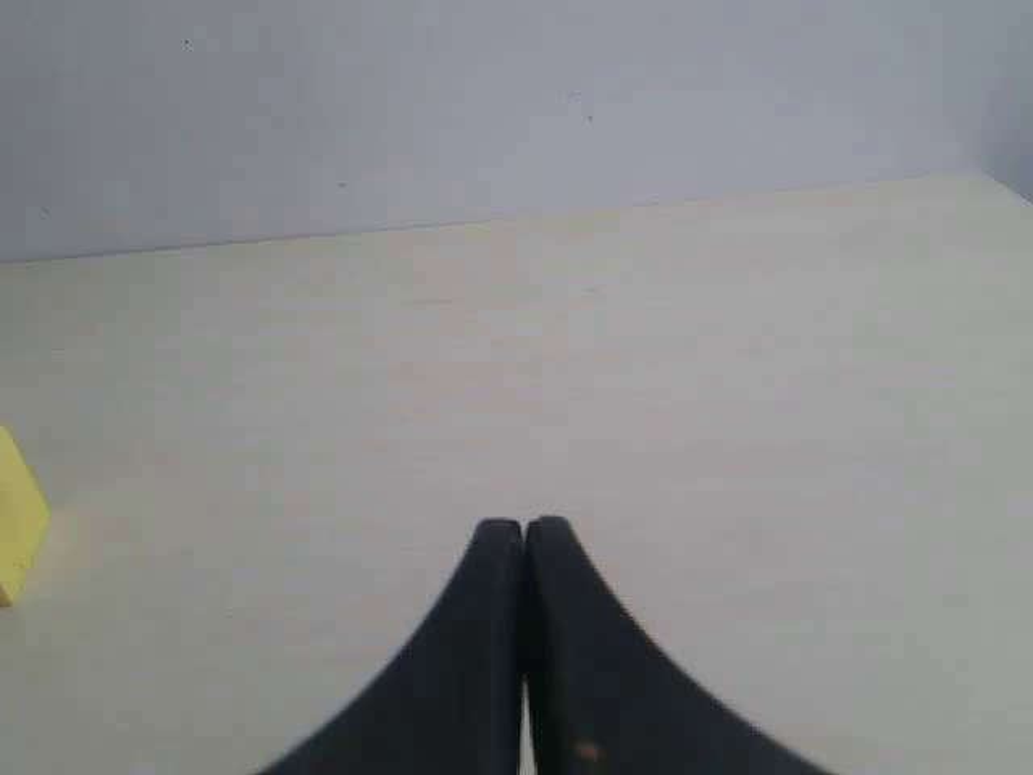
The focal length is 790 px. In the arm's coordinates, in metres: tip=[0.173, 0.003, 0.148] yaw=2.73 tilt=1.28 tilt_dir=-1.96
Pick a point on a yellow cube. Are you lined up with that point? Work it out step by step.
Yellow cube: at (26, 540)
Spot straight below the gripper: below the picture
Offset right in the picture ≈ -0.249 m
Offset up in the picture ≈ 0.183 m
Picture right, in the arm's axes = (cos(yaw), sin(yaw)) = (cos(2.73), sin(2.73)) = (-0.916, 0.400)
Picture up, in the arm's axes = (-sin(yaw), cos(yaw)) = (-0.400, -0.916)
Move = offset right × picture right + offset up × picture up = -0.249 × (-0.916, 0.400) + 0.183 × (-0.400, -0.916) = (0.155, -0.267) m
Target = tip + move = (0.173, 0.003) + (0.155, -0.267) = (0.328, -0.264) m
Length of the move = √(0.155² + (-0.267)²) = 0.309 m
Lined up (within 0.02 m)? 0.309 ≥ 0.02, so no
